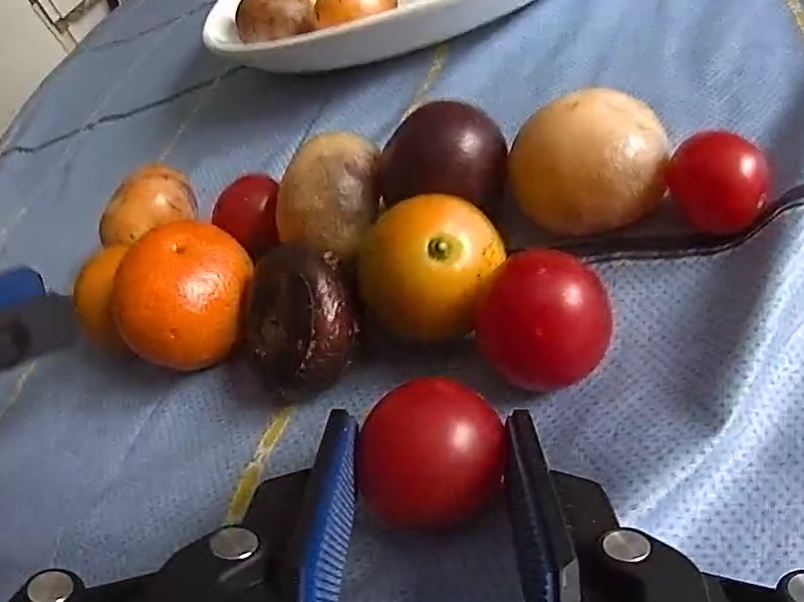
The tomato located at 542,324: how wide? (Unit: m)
Approx. 0.029 m.

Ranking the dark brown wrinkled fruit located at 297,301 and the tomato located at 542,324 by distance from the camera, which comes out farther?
The dark brown wrinkled fruit.

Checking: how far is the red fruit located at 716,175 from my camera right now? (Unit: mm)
Approx. 140 mm.

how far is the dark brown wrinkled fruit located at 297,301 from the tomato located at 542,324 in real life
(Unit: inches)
Approx. 2.5 in.

